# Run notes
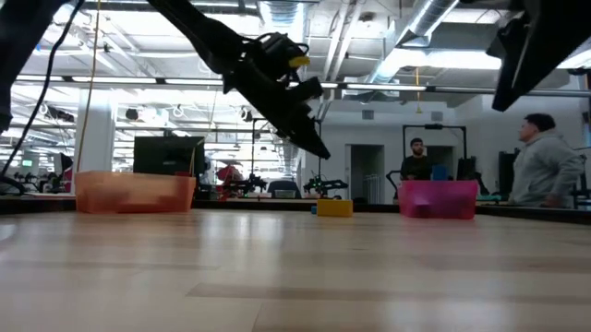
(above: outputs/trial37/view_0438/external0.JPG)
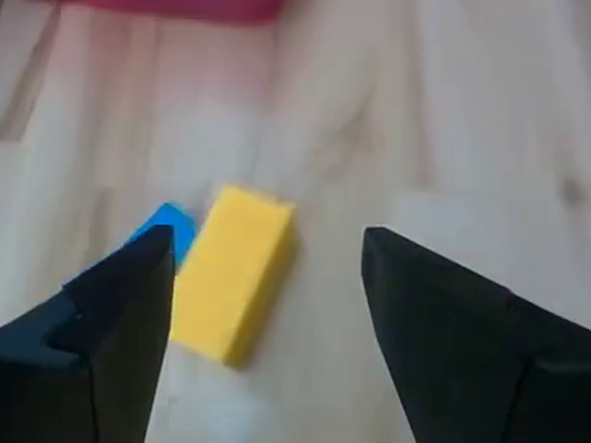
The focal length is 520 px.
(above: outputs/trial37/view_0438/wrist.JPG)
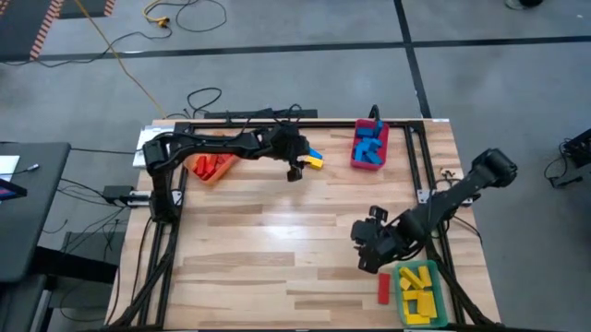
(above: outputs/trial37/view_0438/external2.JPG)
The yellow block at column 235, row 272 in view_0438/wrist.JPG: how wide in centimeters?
About 3.9 cm.
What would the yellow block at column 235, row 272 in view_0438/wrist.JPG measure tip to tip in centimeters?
around 6.3 cm
